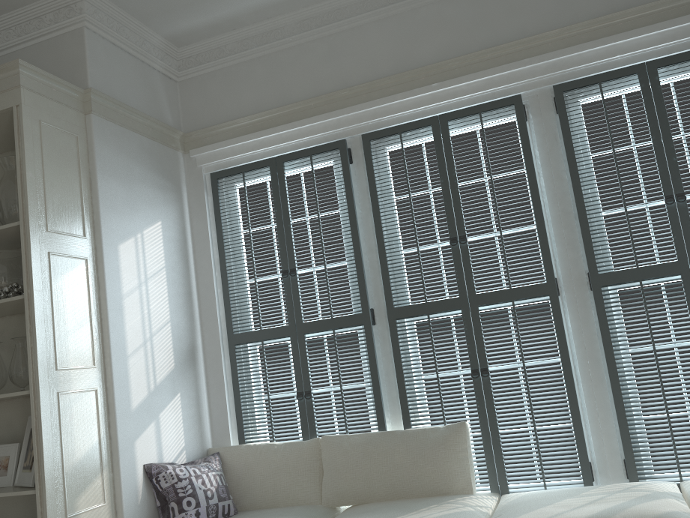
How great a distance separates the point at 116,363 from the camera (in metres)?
3.14

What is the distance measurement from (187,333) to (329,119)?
1435 millimetres

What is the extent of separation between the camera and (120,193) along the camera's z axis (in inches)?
134

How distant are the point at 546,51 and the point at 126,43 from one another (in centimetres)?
223

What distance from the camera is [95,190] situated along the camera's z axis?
325cm

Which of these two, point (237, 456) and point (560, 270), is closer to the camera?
point (560, 270)

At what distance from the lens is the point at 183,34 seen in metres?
3.91

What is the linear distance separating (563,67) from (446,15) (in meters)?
0.70

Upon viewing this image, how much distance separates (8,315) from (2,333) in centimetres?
11

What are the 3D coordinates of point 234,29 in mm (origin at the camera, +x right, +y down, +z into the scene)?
(-648, -1350, 3927)

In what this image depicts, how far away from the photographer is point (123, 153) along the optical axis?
137 inches

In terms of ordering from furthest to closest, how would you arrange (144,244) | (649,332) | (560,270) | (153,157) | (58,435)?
(153,157), (144,244), (560,270), (649,332), (58,435)

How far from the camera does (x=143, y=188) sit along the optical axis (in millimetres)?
3596

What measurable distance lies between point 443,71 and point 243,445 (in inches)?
89.9

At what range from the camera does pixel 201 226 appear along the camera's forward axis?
13.0ft

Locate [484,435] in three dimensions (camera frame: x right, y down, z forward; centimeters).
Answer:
(68, 86, 323)

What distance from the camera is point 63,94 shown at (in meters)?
3.19

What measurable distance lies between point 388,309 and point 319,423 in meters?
0.72

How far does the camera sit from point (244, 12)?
376cm

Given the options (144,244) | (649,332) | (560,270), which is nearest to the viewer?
(649,332)

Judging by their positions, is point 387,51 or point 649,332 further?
point 387,51

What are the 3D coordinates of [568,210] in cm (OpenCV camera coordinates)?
(110, -24, 326)

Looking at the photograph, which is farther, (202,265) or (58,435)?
(202,265)
